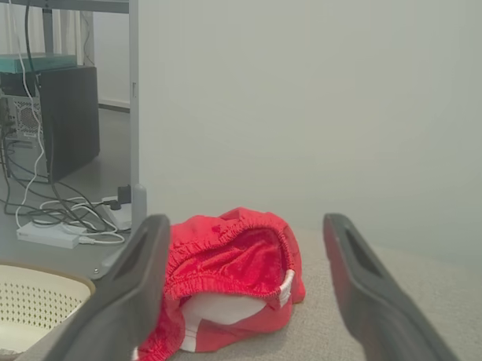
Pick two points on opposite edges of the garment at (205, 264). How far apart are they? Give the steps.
Physical size: about 11.4 cm
Edge pixels: (192, 217), (227, 344)
Size in the image = sqrt((227 - 192)^2 + (344 - 217)^2) = 132 px
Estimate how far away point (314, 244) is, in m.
0.51
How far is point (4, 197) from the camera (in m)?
1.45
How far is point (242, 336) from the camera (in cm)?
31.9
